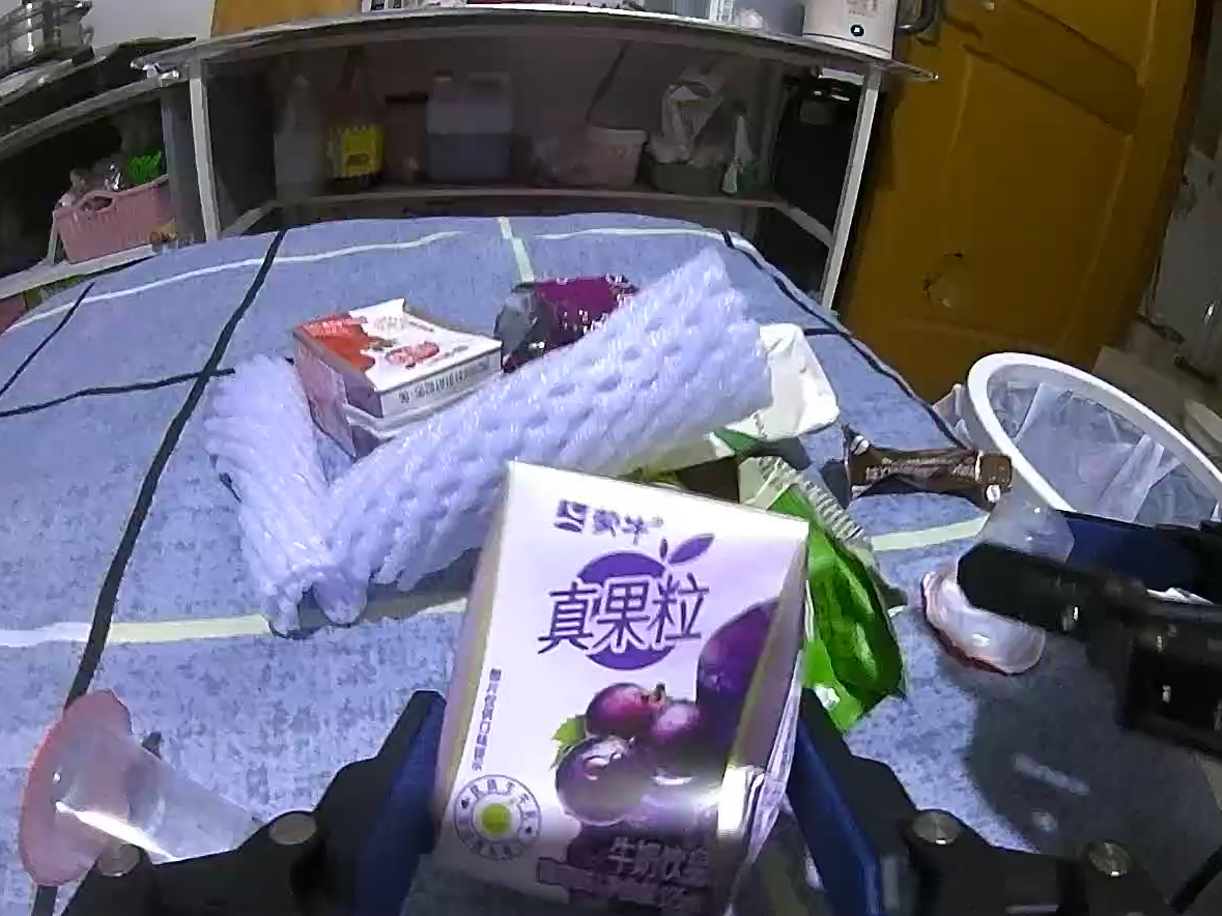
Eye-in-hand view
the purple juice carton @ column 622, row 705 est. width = 0.057 meters.
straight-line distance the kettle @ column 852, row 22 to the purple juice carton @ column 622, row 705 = 1.016 meters.
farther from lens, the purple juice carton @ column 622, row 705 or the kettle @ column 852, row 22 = The kettle.
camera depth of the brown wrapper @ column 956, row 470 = 0.220 meters.
